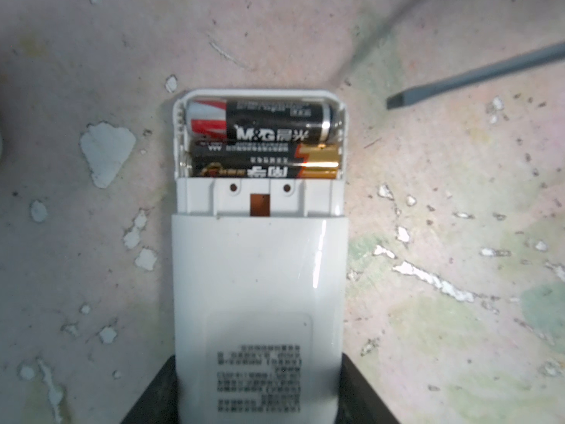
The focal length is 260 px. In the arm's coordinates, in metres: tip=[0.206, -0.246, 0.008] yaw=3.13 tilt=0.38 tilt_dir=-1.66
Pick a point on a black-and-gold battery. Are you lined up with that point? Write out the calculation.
Black-and-gold battery: pixel (246, 160)
Spot straight below the gripper: (253, 366)
Offset right in the picture ≈ -0.002 m
Offset up in the picture ≈ 0.068 m
Picture right, in the arm's axes = (cos(yaw), sin(yaw)) = (cos(3.13), sin(3.13)) = (-1.000, 0.012)
Picture up, in the arm's axes = (-sin(yaw), cos(yaw)) = (-0.012, -1.000)
Move = offset right × picture right + offset up × picture up = -0.002 × (-1.000, 0.012) + 0.068 × (-0.012, -1.000) = (0.001, -0.068) m
Goal = tip + move = (0.206, -0.246) + (0.001, -0.068) = (0.207, -0.314) m
Length of the move = √(0.001² + (-0.068)²) = 0.068 m
Lined up (within 0.02 m)? 0.068 ≥ 0.02, so no
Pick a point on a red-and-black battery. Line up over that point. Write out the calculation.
Red-and-black battery: pixel (228, 120)
Spot straight below the gripper: (253, 366)
Offset right in the picture ≈ -0.008 m
Offset up in the picture ≈ 0.081 m
Picture right, in the arm's axes = (cos(yaw), sin(yaw)) = (cos(3.13), sin(3.13)) = (-1.000, 0.012)
Picture up, in the arm's axes = (-sin(yaw), cos(yaw)) = (-0.012, -1.000)
Move = offset right × picture right + offset up × picture up = -0.008 × (-1.000, 0.012) + 0.081 × (-0.012, -1.000) = (0.007, -0.081) m
Goal = tip + move = (0.206, -0.246) + (0.007, -0.081) = (0.213, -0.327) m
Length of the move = √(0.007² + (-0.081)²) = 0.081 m
Lined up before moving (within 0.02 m)? 0.081 ≥ 0.02, so no
